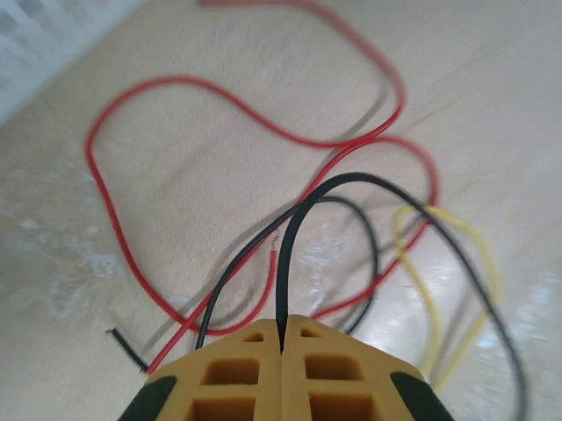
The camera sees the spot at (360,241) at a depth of 0.180 meters.
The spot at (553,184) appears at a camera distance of 0.189 meters.
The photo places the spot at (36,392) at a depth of 0.167 meters.
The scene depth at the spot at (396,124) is 0.184 meters.
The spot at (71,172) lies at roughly 0.171 meters from the camera.
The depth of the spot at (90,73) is 0.173 meters.
